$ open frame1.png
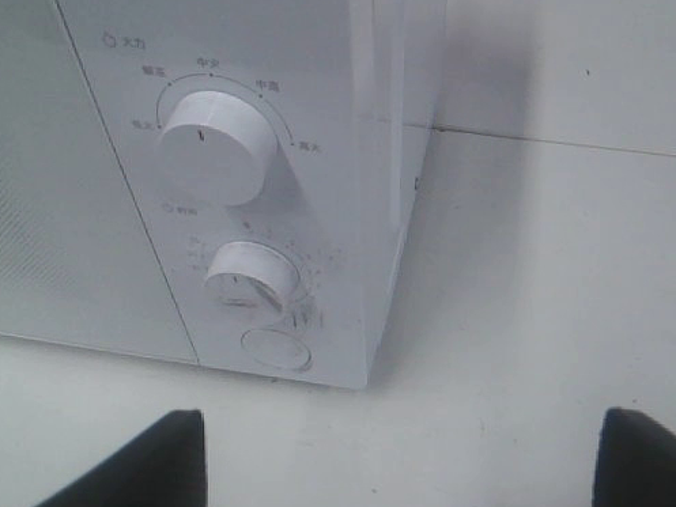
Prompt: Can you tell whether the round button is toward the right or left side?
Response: left

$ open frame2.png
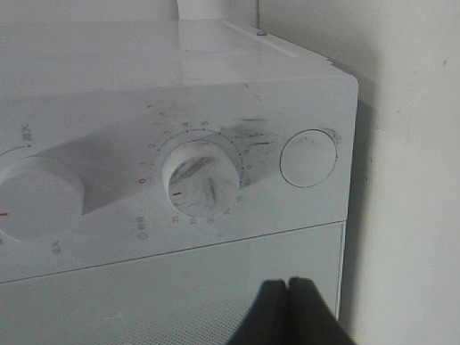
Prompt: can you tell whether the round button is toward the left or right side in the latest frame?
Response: right

